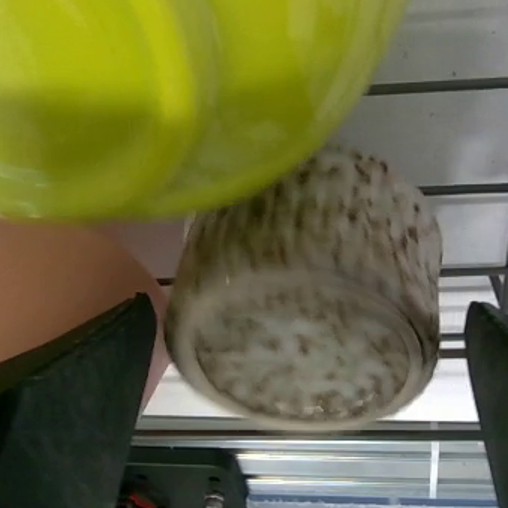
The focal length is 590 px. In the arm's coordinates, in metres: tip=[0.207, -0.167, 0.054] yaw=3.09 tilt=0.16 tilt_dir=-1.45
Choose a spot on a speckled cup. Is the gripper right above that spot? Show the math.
Speckled cup: pixel (301, 313)
Spot straight below the gripper: (308, 311)
Gap right in the image ≈ 0.000 m
Gap up in the image ≈ 0.018 m
Image right, in the arm's axes = (cos(yaw), sin(yaw)) = (cos(3.09), sin(3.09)) = (-0.999, 0.052)
Image up, in the arm's axes = (-sin(yaw), cos(yaw)) = (-0.052, -0.999)
Move = gap right × image right + gap up × image up = 0.000 × (-0.999, 0.052) + 0.018 × (-0.052, -0.999) = (-0.001, -0.018) m
New position = tip + move = (0.207, -0.167) + (-0.001, -0.018) = (0.206, -0.185) m
Length of the move = √((-0.001)² + (-0.018)²) = 0.018 m
Lined up (within 0.02 m)? 0.018 < 0.02, so yes
